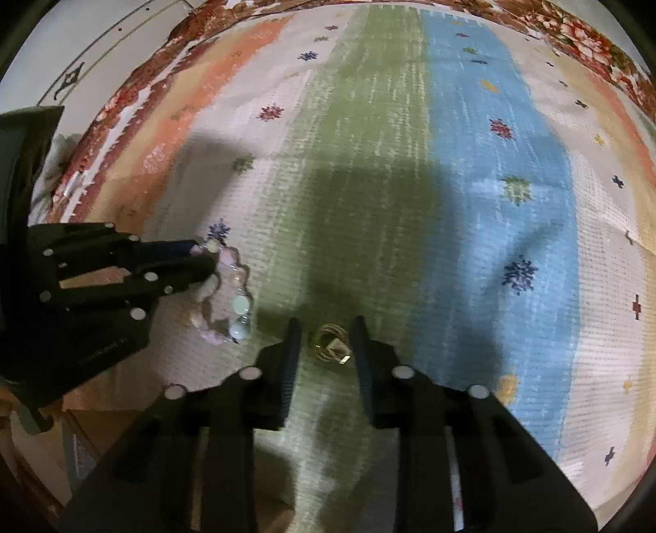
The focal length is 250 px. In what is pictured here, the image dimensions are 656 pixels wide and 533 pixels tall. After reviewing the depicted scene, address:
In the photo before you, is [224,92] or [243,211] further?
[224,92]

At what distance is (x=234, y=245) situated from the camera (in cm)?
15.1

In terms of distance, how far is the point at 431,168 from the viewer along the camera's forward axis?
140 millimetres

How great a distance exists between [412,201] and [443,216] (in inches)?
0.78

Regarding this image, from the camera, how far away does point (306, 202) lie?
0.493 feet

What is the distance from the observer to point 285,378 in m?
0.080

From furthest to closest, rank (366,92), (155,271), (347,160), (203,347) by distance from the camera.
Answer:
(366,92)
(347,160)
(203,347)
(155,271)

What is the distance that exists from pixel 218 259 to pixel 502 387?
179 millimetres

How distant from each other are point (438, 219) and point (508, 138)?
0.328 ft

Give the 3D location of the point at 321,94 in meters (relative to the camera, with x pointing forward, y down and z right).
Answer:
(0.184, -0.149, -0.006)

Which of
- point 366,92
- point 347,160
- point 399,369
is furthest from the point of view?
point 366,92

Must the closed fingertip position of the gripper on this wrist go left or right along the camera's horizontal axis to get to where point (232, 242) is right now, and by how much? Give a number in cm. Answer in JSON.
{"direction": "left", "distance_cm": 6.1}

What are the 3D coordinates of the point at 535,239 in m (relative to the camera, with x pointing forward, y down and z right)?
(0.110, -0.015, 0.122)

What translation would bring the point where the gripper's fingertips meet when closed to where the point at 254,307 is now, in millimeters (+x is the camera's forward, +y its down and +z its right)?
(6, -13, -42)

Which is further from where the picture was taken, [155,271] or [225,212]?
[225,212]

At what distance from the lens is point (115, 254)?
11.1 centimetres

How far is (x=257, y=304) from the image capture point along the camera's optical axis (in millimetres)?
136

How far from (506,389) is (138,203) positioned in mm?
319

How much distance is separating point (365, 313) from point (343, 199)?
68mm

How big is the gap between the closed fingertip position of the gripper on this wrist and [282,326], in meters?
0.026

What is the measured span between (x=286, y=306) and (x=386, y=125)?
5.60 inches

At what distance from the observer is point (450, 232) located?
0.126m

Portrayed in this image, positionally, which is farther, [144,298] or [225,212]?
[225,212]

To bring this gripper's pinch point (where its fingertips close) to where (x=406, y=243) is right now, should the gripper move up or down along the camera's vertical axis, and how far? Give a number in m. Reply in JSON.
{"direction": "up", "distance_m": 0.048}

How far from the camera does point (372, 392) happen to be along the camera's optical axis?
7.2cm

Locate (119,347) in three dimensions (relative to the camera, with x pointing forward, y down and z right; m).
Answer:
(0.065, 0.030, -0.077)

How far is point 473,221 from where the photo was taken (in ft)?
0.408
